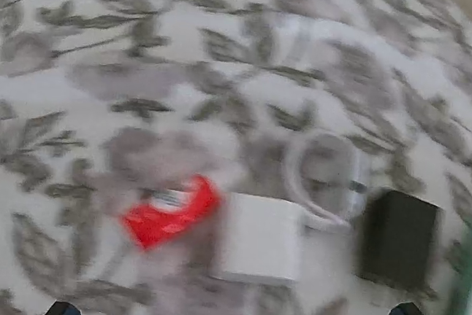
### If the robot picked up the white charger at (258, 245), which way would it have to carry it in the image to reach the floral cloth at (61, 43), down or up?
up

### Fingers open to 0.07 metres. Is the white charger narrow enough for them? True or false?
true

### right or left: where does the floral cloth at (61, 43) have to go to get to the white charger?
right

